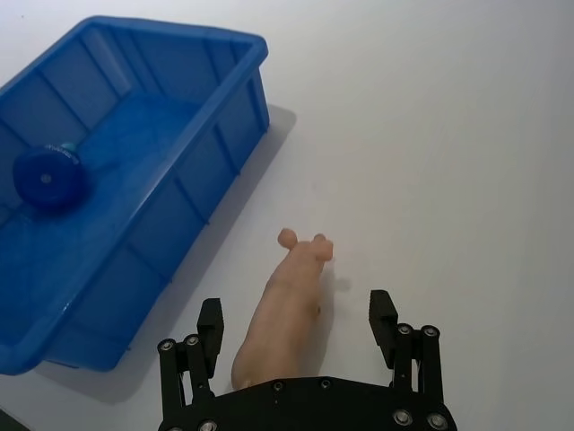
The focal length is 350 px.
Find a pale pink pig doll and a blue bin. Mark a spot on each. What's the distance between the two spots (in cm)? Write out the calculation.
Pale pink pig doll: pixel (289, 293), depth ≈ 16.9 cm
Blue bin: pixel (224, 126), depth ≈ 23.5 cm
Difference across the image ≈ 10.5 cm
Depth difference = 23.5 - 16.9 = 6.6 cm
Straight-line distance = √(difference across the image² + depth difference²) = √(10.5² + 6.6²) = 12.4 cm
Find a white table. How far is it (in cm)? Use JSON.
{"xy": [449, 134], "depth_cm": 27.0}
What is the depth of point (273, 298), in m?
0.17
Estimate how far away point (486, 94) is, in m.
0.28
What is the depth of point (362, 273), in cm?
21.9
